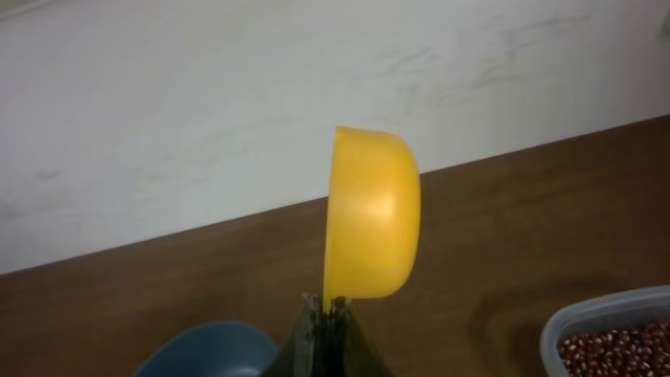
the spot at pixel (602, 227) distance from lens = 40.2 cm
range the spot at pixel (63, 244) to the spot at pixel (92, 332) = 21.4 cm
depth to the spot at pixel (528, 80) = 46.1 cm
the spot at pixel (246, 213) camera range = 58.6 cm
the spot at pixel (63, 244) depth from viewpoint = 60.8 cm
